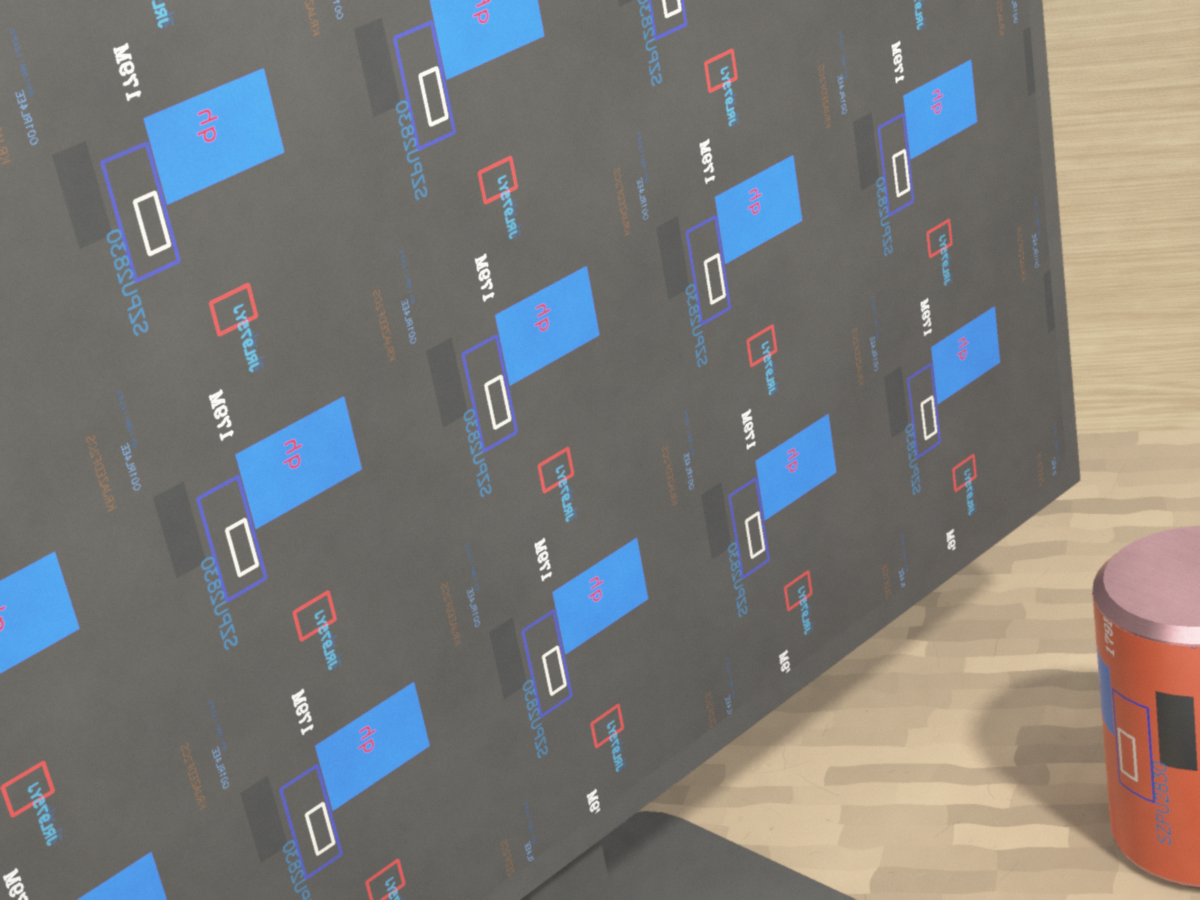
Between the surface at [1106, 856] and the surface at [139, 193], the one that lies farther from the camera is the surface at [1106, 856].
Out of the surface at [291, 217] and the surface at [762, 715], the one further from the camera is the surface at [762, 715].
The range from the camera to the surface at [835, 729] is 913 millimeters.
